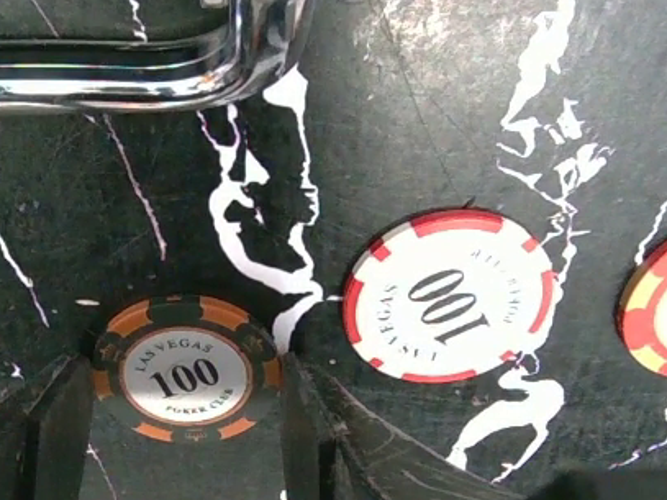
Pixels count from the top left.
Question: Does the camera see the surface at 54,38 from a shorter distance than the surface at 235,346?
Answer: Yes.

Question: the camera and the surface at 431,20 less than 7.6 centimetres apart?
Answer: No.

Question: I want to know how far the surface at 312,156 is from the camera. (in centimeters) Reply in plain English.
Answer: The estimated depth of the surface at 312,156 from the camera is 12.4 centimetres.

